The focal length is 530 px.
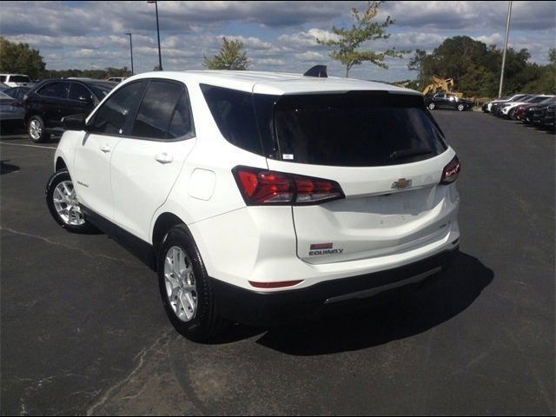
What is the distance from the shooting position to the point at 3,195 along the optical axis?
791cm

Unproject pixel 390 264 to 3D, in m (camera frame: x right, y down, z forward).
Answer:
(0.70, 0.35, 3.29)

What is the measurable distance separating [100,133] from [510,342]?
3824 mm

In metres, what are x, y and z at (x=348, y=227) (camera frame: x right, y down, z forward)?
(0.42, 0.11, 3.13)

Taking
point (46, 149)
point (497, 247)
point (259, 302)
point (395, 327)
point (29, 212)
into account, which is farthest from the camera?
point (46, 149)

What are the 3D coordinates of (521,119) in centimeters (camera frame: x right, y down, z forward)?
(1249, -457, 2703)

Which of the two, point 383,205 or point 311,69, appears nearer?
point 383,205

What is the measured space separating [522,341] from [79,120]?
14.2 feet

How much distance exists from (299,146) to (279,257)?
646 millimetres

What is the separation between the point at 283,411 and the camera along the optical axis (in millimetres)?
2861

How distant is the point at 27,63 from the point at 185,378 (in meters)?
67.0

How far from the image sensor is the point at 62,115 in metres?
13.4

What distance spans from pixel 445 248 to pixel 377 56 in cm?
2203

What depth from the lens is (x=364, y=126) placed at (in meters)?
3.30

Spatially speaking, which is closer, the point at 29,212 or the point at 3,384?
the point at 3,384

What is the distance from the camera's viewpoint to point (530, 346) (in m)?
3.64

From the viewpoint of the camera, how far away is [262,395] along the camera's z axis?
3.00 meters

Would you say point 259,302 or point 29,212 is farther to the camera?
point 29,212

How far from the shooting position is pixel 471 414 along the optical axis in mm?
2865

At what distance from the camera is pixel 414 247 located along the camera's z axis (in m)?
3.50

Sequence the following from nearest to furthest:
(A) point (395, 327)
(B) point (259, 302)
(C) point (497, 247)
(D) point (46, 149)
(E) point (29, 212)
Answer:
(B) point (259, 302) < (A) point (395, 327) < (C) point (497, 247) < (E) point (29, 212) < (D) point (46, 149)

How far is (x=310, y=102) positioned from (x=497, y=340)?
2134 millimetres

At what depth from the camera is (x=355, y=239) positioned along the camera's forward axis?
3154 mm
